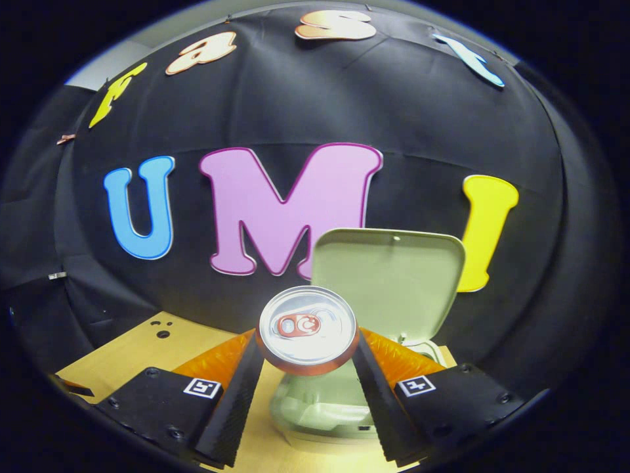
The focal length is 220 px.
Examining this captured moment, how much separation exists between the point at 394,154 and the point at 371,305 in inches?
11.19

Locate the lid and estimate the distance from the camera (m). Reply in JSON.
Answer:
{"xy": [387, 276], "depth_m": 0.237}

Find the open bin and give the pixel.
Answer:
(325,405)

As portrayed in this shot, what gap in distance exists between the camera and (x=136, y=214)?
0.418 metres

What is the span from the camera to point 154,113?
32.8cm

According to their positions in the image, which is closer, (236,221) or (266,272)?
(236,221)

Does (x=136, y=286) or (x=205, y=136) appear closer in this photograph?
(x=205, y=136)

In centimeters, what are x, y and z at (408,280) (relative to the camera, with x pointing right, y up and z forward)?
(11.3, -5.9, 23.3)

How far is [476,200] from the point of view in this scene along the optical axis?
1.055 feet

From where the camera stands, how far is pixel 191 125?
1.137 feet

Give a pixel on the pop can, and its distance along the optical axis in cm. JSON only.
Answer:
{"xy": [306, 327], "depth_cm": 10.0}

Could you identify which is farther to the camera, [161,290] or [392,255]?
[161,290]

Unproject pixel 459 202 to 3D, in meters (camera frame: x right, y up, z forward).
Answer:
(0.280, 0.076, 0.334)

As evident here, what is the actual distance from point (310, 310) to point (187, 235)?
0.447 meters

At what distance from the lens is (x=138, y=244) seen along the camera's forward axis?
1.445 ft

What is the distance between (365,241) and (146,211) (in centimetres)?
52.5

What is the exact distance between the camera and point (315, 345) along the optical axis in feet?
0.306

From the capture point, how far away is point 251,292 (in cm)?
47.8

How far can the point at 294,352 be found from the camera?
9.1 cm

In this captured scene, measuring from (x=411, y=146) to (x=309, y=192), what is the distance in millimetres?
214
